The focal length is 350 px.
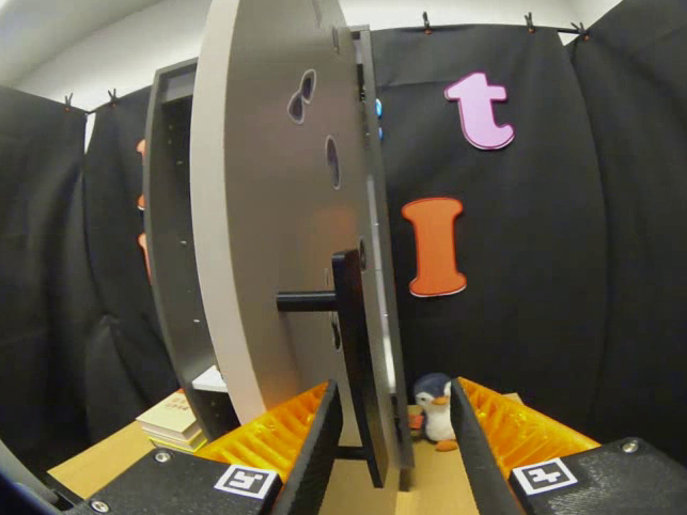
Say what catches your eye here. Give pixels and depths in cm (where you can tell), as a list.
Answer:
- dark grey open-fronted shoe cabinet [173,236]: 55.1 cm
- black bar handle [355,354]

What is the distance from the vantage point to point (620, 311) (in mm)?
677

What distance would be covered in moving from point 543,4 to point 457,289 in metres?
1.095

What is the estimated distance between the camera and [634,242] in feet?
2.056

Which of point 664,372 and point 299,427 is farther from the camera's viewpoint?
point 664,372

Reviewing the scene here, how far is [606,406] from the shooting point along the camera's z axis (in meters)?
0.700

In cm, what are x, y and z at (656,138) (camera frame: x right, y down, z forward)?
(68.8, -30.1, 50.1)

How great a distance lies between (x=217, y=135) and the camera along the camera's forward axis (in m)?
0.119

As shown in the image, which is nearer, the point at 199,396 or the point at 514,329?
the point at 199,396

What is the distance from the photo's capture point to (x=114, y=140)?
1029 mm

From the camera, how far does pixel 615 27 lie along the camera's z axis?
1.557 feet

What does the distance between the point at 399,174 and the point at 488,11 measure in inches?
27.95

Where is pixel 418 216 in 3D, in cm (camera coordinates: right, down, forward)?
(17.5, -11.1, 80.7)

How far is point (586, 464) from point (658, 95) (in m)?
0.878

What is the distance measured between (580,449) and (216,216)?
151mm

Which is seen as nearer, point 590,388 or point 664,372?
point 664,372

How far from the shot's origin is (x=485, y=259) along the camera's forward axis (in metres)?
0.781

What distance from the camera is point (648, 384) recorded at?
0.574 meters
